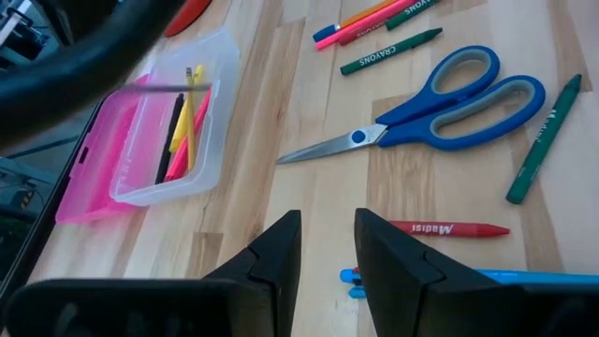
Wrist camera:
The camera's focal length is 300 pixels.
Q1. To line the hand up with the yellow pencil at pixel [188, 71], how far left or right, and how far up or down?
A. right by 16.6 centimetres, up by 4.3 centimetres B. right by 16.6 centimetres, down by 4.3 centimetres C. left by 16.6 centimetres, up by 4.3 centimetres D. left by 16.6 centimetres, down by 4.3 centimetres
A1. C

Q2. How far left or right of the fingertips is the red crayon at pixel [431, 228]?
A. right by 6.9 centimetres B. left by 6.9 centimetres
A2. A

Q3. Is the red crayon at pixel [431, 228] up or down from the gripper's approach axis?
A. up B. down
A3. B

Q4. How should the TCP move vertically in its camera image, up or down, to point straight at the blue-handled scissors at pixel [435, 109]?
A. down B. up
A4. B

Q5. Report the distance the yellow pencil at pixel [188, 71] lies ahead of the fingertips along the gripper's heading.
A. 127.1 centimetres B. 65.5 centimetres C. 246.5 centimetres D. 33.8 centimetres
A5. D

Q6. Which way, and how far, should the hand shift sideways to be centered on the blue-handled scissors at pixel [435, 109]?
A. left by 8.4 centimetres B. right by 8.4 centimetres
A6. B

